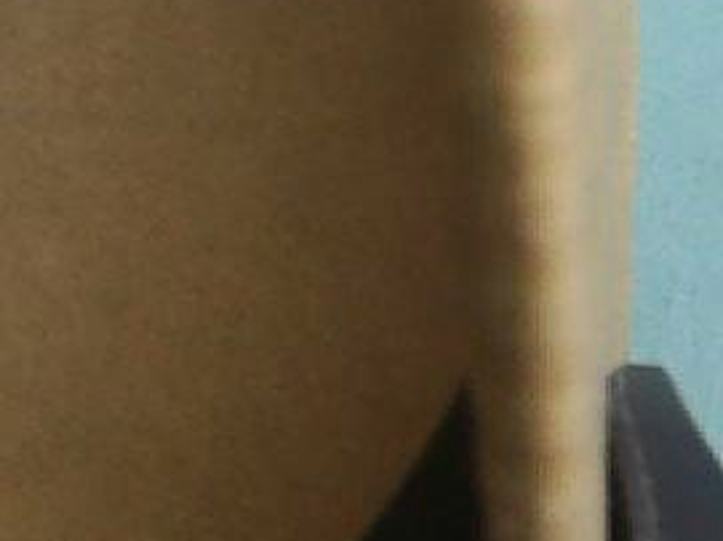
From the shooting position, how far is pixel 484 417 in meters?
0.107

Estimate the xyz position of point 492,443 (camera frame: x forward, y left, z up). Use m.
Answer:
(0.103, -0.010, -0.013)

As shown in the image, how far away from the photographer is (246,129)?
0.180 m

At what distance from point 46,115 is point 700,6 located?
224 mm

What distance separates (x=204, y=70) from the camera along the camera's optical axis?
7.04 inches

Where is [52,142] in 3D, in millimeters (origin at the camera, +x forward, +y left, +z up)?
(189, 42, 18)

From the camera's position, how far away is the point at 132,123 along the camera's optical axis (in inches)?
7.27

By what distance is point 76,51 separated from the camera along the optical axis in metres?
0.182

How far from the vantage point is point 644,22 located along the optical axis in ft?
1.171

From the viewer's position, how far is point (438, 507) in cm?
9.4

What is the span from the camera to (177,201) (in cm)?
18.7

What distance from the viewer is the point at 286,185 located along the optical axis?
182 millimetres

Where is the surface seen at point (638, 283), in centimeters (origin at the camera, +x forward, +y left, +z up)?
(35.0, -7.4, -0.4)
